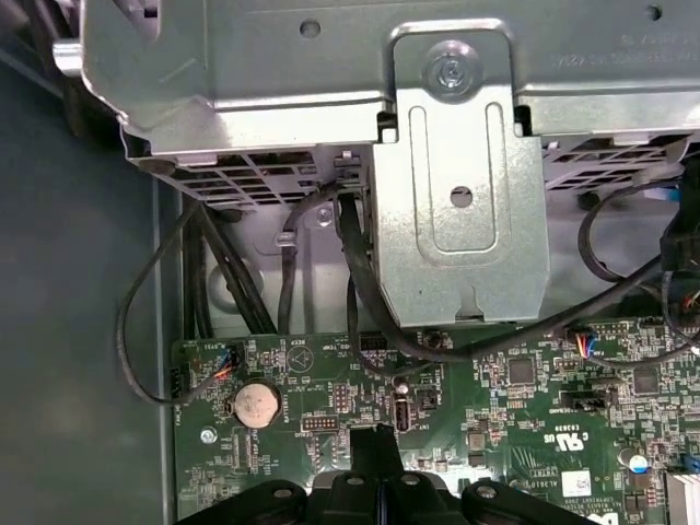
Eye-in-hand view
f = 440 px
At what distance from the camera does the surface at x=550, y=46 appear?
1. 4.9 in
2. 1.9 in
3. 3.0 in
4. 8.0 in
1. 4.9 in
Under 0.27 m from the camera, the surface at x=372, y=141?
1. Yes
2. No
1. Yes
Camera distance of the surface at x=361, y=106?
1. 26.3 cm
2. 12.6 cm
2. 12.6 cm
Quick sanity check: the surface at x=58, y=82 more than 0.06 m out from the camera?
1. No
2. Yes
2. Yes
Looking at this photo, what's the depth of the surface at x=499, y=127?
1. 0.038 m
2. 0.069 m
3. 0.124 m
3. 0.124 m
